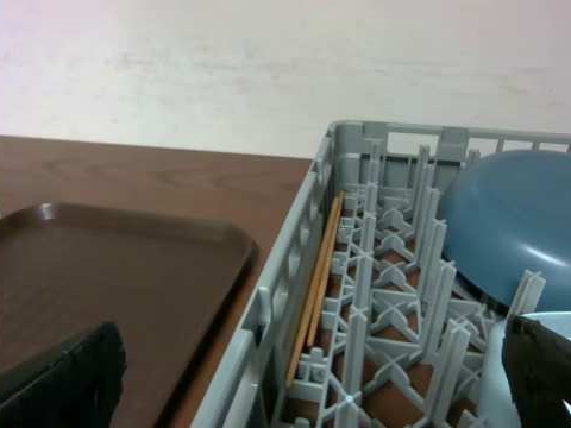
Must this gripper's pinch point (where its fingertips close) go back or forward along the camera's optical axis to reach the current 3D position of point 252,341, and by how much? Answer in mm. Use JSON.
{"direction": "forward", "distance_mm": 98}

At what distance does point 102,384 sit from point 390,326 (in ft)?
0.828

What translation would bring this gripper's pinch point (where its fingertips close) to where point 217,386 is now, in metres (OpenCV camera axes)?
(-0.033, 0.039, 0.071)

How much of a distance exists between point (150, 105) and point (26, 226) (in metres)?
0.277

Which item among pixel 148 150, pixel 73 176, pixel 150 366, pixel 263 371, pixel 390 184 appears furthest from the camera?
pixel 148 150

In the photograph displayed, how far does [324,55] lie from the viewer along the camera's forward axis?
536mm

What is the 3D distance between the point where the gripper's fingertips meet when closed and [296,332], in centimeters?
19.9

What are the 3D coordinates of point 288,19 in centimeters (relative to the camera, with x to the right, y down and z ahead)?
(0.5, -26.7, 52.6)

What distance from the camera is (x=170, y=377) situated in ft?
0.927

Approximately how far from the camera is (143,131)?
2.204ft

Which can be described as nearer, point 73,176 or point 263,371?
point 263,371

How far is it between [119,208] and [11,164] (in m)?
0.291

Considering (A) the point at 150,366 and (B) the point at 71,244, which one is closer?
(A) the point at 150,366

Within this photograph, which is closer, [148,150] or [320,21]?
[320,21]

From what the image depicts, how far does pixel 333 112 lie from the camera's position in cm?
57.2

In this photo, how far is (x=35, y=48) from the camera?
647 mm

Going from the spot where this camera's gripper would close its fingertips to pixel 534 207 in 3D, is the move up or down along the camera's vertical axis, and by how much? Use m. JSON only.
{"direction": "up", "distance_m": 0.039}

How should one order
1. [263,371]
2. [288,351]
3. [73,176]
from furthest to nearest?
[73,176] → [288,351] → [263,371]

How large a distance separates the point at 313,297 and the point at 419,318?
0.087 m

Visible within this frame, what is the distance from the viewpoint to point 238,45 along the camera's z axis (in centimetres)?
56.0

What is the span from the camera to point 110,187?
0.552 meters

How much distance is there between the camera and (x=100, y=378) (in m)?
0.091

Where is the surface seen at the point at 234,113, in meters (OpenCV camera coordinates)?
(-0.079, -0.159, 0.613)

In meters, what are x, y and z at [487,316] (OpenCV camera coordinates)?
(0.159, 0.081, 0.296)

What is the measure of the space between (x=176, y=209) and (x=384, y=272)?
0.906 ft

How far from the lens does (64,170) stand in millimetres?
603

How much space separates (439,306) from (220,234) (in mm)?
252
